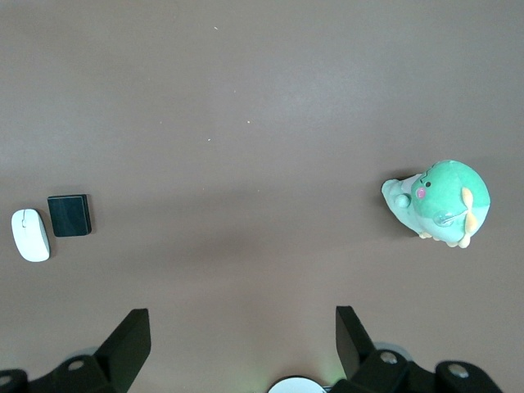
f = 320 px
Were this image turned on its side counterclockwise, would the pale green plush toy at (443, 202) be shown below or above the mouse at (29, 235)?
Answer: above
If the arms must not cross, with one working from the image's left and the other from its right, which object goes to the left arm, the mouse at (29, 235) or the pale green plush toy at (443, 202)?
Answer: the mouse
Would a gripper starting at the left edge of the image have more or less risk of hitting the small black rectangular phone at (68, 209) than one at the right edge?
Answer: more
